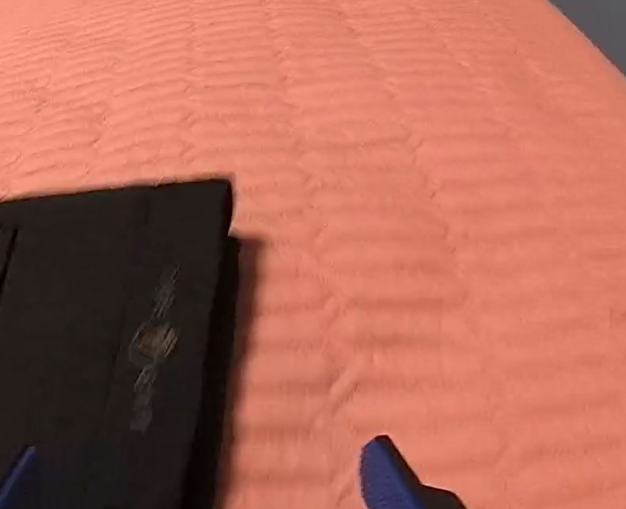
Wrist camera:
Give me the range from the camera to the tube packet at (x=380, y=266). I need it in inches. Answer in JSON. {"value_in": null}
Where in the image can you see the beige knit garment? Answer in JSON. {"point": null}
Find the orange bedspread. Give the pixel, then the depth in inches. Answer in JSON. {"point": [479, 239], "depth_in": 9.9}
i need the depth for point (x=424, y=180)
I need it in inches. Answer in JSON. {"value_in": 11.0}
